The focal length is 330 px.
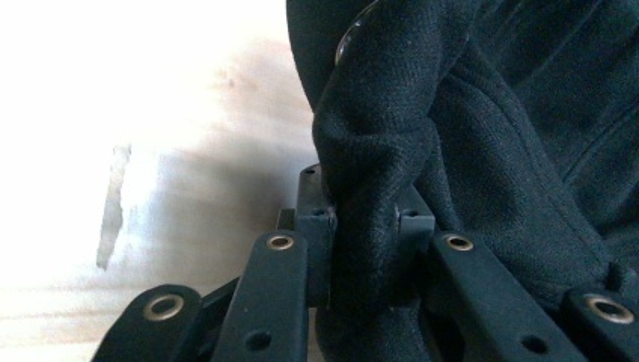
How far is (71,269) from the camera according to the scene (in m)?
0.153

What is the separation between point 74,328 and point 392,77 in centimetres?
17.0

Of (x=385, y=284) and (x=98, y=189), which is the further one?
(x=98, y=189)

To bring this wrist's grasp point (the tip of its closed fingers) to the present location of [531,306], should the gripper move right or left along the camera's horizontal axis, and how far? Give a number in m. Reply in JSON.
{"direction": "right", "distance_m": 0.026}

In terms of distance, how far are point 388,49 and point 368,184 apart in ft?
0.105

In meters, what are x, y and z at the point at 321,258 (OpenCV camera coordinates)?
(0.001, 0.020, 0.083)

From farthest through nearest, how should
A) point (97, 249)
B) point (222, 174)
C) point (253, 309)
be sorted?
point (222, 174)
point (97, 249)
point (253, 309)

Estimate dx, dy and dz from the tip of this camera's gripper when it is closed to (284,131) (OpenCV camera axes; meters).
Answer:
(-0.037, -0.044, 0.142)

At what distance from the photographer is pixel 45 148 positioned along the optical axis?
0.536 feet

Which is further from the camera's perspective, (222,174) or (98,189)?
(222,174)

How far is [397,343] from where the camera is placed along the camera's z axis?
0.270 feet

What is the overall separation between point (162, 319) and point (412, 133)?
0.217 ft

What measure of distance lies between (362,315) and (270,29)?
275 mm

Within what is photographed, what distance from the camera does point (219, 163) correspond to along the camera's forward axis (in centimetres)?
21.4

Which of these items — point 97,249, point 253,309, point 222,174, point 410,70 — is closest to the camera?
point 253,309

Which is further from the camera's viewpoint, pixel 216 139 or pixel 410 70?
pixel 216 139

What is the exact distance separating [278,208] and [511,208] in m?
0.143

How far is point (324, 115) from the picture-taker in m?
0.083

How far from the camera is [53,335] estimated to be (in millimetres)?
141

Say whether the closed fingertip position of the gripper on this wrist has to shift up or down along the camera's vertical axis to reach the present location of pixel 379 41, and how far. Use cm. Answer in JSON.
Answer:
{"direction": "up", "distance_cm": 3.9}

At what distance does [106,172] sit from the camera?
0.175m

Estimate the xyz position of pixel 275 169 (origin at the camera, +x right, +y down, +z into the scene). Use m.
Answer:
(-0.031, -0.008, 0.237)

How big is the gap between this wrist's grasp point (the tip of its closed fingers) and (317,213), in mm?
32

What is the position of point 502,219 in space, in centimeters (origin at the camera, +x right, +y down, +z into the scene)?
(7.6, 1.6, 13.3)

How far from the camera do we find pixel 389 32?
7.5 cm

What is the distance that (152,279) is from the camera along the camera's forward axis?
0.555 feet

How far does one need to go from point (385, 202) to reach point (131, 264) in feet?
0.486
